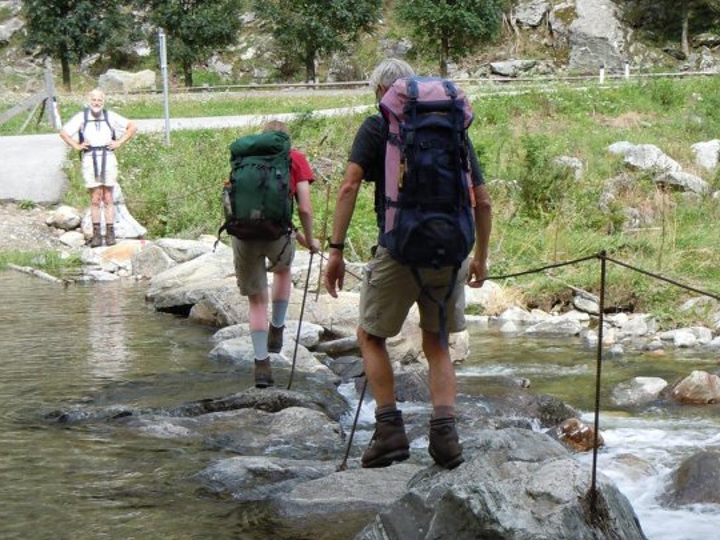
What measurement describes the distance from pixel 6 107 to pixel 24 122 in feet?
22.6

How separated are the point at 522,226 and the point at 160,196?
6.48 m

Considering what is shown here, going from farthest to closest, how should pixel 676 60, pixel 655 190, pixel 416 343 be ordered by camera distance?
pixel 676 60 → pixel 655 190 → pixel 416 343

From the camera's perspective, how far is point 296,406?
7.50 meters

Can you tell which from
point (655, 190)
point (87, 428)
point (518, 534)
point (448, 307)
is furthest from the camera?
point (655, 190)

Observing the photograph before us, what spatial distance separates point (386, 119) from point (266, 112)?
22183mm

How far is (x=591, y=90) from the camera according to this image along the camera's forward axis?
85.5ft

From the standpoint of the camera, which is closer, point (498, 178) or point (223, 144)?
point (498, 178)

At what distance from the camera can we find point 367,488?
5.58 metres

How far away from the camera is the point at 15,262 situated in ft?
54.0

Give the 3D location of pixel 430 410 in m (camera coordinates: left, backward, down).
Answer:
(-0.51, -7.87, 1.01)

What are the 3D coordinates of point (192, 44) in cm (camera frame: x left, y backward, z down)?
(667, -4419, -900)

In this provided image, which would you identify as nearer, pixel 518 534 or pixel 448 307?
pixel 518 534

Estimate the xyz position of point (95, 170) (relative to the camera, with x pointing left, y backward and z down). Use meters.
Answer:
(3.73, -15.64, -1.41)

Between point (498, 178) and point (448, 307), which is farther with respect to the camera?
point (498, 178)

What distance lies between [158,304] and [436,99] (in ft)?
27.3

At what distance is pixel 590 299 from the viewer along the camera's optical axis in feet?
41.4

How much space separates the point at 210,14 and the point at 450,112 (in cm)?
4089

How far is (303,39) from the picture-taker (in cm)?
4299

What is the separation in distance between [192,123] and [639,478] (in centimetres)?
1922

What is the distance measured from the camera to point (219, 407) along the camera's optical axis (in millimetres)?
7575

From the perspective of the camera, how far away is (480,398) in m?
8.06

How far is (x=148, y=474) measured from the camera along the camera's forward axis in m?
6.09
